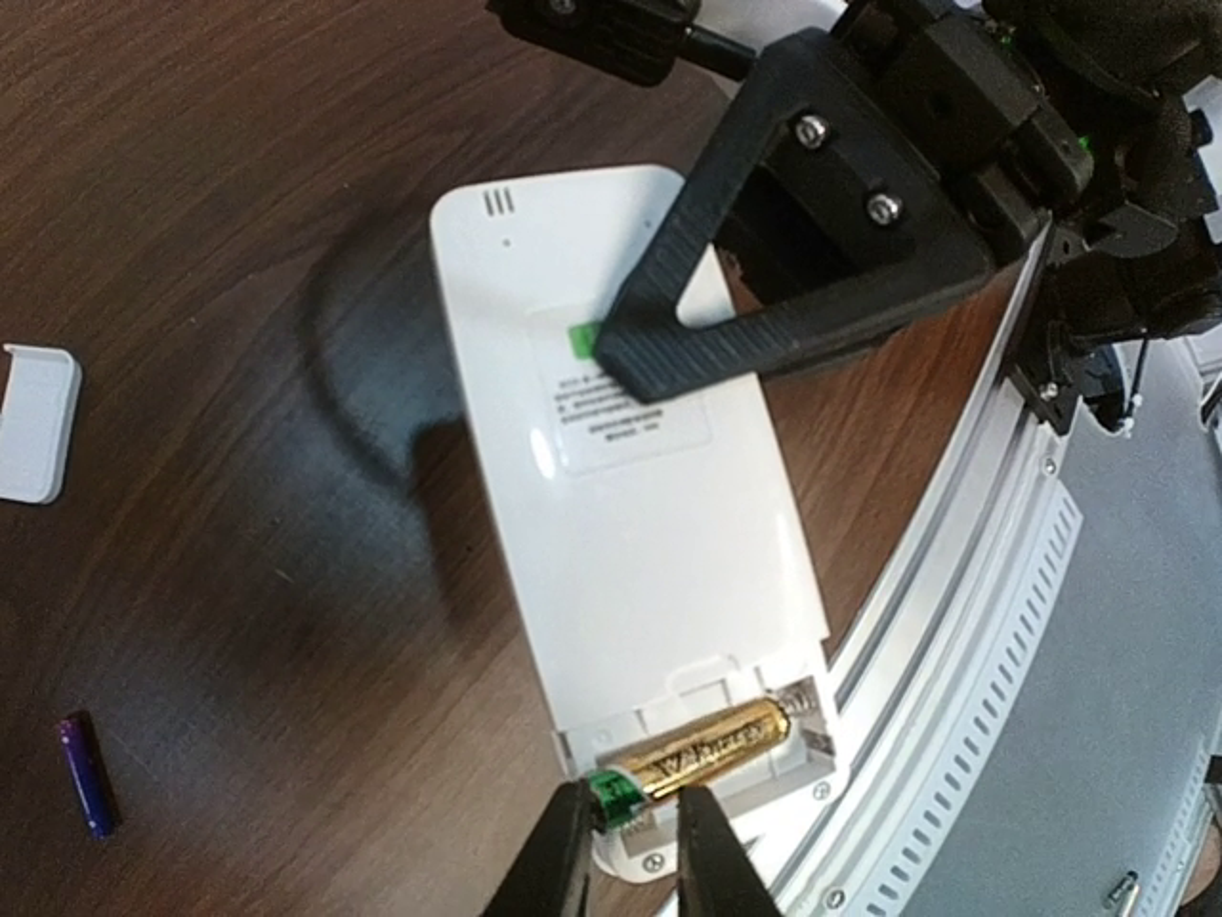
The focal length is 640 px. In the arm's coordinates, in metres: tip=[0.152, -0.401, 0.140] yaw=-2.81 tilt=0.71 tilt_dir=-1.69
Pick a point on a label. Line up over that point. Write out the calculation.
Label: pixel (604, 428)
Going straight down, the gripper lands at: (626, 805)
Error right in the image: about -0.003 m
Error up in the image: about 0.064 m
Image right, in the arm's axes = (cos(yaw), sin(yaw)) = (cos(-2.81), sin(-2.81)) = (-0.946, -0.326)
Image up, in the arm's axes = (-sin(yaw), cos(yaw)) = (0.326, -0.946)
Move = error right * image right + error up * image up = -0.003 * (-0.946, -0.326) + 0.064 * (0.326, -0.946) = (0.024, -0.060) m
Target = tip + move = (0.152, -0.401) + (0.024, -0.060) = (0.176, -0.461) m
Length of the move = sqrt(0.024^2 + (-0.060)^2) = 0.065 m
Lined up before moving (within 0.02 m)? 0.065 >= 0.02, so no
